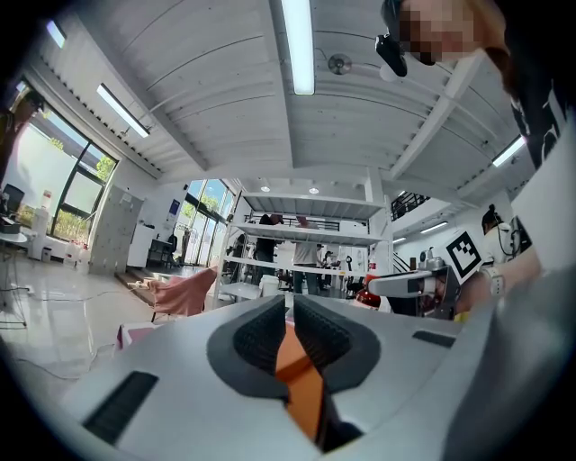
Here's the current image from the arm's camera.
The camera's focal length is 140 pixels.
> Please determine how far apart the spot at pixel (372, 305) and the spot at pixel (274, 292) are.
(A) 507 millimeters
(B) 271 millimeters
A
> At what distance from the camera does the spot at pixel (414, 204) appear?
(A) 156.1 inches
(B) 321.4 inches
A
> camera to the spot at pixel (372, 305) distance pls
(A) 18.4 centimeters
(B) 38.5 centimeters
A
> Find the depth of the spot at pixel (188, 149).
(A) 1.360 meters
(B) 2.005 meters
B
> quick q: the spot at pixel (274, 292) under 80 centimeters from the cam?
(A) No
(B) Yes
B
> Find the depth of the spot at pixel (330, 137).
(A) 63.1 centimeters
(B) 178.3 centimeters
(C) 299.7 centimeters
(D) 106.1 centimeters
B
